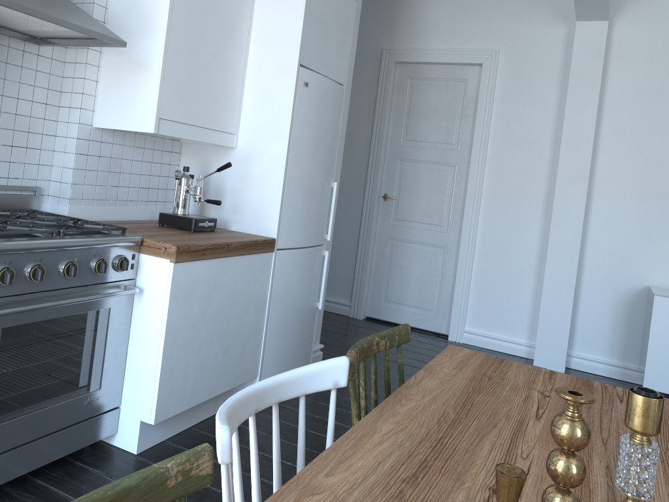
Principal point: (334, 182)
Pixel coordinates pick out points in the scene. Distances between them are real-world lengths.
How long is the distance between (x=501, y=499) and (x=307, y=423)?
7.33ft

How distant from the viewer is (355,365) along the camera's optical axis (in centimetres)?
135

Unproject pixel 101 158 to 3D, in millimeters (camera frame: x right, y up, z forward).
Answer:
(-1141, 117, 2819)

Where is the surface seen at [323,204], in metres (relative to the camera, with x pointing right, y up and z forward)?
(-0.07, -0.13, 3.46)

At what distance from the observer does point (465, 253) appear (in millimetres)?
4832

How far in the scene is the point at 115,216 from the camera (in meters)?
2.93

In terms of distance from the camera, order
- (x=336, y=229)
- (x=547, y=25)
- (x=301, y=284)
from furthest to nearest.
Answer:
(x=336, y=229)
(x=547, y=25)
(x=301, y=284)

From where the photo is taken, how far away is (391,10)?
5249 mm

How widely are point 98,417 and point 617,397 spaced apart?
190 cm

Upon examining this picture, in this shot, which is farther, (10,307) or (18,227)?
(18,227)

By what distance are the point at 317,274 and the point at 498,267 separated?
6.26 feet

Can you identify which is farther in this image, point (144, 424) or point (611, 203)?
point (611, 203)

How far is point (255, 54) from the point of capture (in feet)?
10.4

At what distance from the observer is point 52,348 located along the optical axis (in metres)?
2.08

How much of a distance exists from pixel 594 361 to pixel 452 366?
3249 mm

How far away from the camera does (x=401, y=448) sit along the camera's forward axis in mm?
1130

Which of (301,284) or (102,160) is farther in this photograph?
(301,284)

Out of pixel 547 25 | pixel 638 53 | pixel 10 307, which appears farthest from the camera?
pixel 547 25

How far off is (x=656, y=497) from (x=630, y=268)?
365 centimetres

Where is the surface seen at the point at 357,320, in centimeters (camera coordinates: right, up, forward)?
(21, -124, 515)

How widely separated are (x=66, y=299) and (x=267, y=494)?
105 cm

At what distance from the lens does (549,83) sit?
464 cm

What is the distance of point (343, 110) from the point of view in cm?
360
